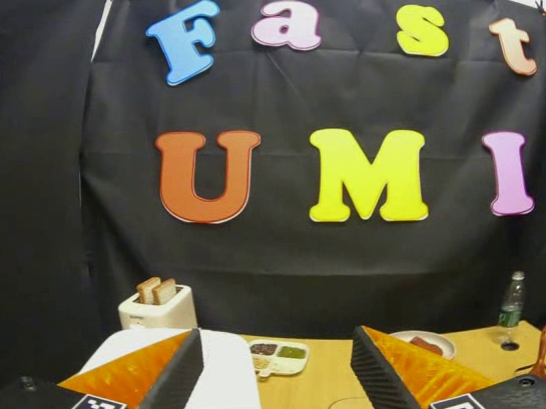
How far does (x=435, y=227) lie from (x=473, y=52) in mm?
668

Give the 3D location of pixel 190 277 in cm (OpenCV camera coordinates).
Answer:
(-24.1, 24.2, 89.1)

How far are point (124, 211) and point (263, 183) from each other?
1.434 ft

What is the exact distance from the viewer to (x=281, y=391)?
21.02 inches

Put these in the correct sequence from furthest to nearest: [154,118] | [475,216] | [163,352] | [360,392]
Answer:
[154,118]
[475,216]
[360,392]
[163,352]

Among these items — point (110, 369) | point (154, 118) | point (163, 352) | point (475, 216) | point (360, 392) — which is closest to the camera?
point (110, 369)

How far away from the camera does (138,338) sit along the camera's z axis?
0.431 meters

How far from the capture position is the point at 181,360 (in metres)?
0.108

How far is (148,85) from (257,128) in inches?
16.05

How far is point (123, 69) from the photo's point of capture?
0.908m

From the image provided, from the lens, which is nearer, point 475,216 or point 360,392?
point 360,392

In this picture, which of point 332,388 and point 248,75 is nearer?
point 332,388

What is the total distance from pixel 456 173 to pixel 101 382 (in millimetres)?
964

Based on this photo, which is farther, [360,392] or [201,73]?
[201,73]

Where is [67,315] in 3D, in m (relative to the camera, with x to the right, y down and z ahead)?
(-0.639, 0.393, 0.785)

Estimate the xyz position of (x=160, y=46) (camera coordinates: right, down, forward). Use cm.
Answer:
(-38.7, -60.1, 91.0)

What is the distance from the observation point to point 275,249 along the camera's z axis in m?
0.884

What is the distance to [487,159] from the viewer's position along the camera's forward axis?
0.794 metres

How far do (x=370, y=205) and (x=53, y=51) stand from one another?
3.649 feet

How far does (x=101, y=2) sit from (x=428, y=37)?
1.163m

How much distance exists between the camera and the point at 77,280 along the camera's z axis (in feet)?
2.749

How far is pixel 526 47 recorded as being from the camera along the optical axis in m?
0.725

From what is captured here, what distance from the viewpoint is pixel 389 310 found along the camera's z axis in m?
0.845
